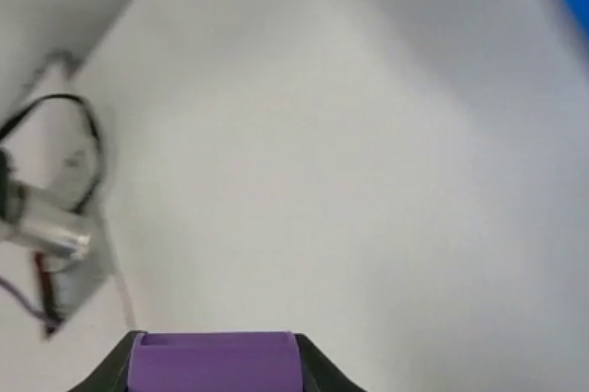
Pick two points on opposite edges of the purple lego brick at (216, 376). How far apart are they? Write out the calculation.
Real size ≈ 3.3 cm
Endpoints: (128, 378), (301, 376)
Size in pixels = √((301 − 128)² + (378 − 376)²) = 173 px
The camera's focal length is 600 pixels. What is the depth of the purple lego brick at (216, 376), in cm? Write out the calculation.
Depth = focal length × real size ÷ size in pixels = 600 × 3.3 ÷ 173 = 11.4 cm
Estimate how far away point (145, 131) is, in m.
0.64
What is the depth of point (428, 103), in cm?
40.6
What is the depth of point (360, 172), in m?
0.43
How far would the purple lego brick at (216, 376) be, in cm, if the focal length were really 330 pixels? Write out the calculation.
Depth = focal length × real size ÷ size in pixels = 330 × 3.3 ÷ 173 = 6.3 cm
